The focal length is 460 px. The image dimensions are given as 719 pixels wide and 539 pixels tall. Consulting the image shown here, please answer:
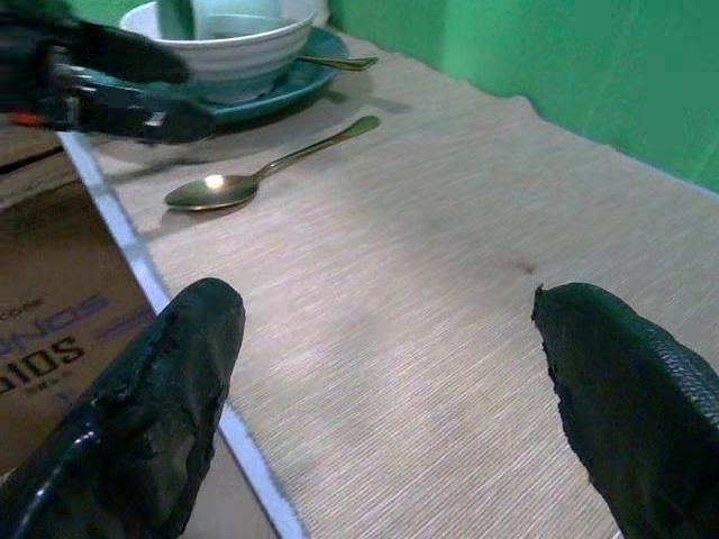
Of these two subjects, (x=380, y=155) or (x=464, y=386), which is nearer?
(x=464, y=386)

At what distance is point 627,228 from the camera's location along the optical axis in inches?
10.88

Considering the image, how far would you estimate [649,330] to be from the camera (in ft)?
0.236

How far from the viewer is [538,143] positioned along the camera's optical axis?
0.349 metres

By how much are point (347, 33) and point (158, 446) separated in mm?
561

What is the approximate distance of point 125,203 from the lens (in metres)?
0.300

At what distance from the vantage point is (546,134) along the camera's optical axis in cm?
35.9

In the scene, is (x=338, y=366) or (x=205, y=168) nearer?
(x=338, y=366)

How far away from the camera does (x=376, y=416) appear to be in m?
0.192

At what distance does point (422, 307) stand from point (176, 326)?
0.172 metres

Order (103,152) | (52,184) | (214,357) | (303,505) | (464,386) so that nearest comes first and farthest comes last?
1. (214,357)
2. (303,505)
3. (464,386)
4. (103,152)
5. (52,184)

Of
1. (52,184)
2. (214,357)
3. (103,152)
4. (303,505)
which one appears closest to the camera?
(214,357)

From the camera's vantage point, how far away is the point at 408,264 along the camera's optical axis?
10.13 inches

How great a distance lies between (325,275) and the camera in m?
0.251

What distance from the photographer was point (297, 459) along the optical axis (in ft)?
0.587

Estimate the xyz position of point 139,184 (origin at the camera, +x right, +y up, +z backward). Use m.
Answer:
(-0.153, 0.057, -0.315)

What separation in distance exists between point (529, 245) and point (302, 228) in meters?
0.137

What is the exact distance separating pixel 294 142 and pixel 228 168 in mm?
58

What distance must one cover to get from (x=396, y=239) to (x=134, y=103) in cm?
15.8

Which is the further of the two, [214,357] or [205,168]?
[205,168]

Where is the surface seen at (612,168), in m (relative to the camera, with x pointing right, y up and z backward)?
(0.182, 0.069, -0.321)

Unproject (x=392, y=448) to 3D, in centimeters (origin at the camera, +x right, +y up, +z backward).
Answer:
(1.4, -7.4, -18.2)
